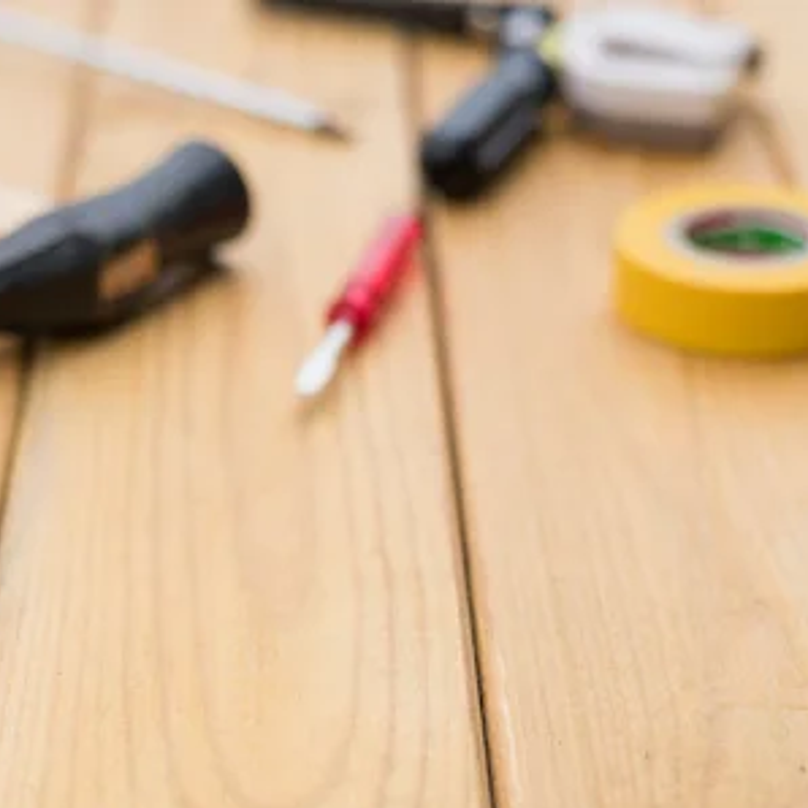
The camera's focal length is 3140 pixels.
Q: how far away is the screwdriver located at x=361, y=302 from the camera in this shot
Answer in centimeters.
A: 80.9
